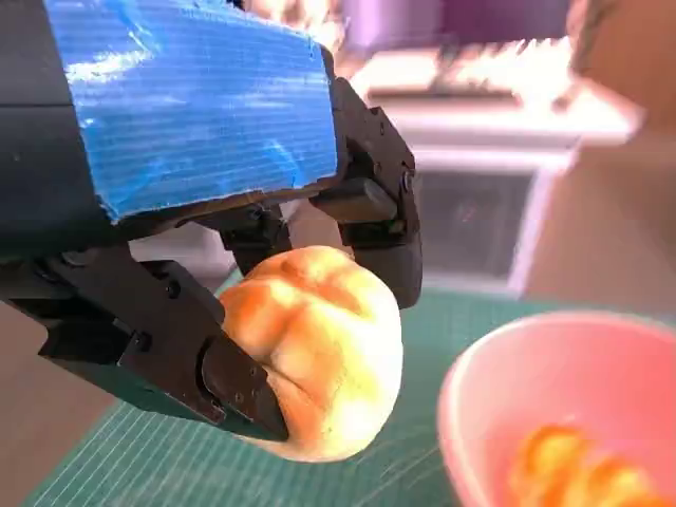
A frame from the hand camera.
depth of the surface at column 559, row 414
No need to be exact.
It's 28 centimetres away.

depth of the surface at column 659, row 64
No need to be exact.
It's 270 centimetres away.

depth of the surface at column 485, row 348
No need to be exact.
It's 26 centimetres away.

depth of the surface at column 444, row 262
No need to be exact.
It's 141 centimetres away.

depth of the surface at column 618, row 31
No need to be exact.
It's 289 centimetres away.

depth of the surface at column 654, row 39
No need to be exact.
It's 270 centimetres away.

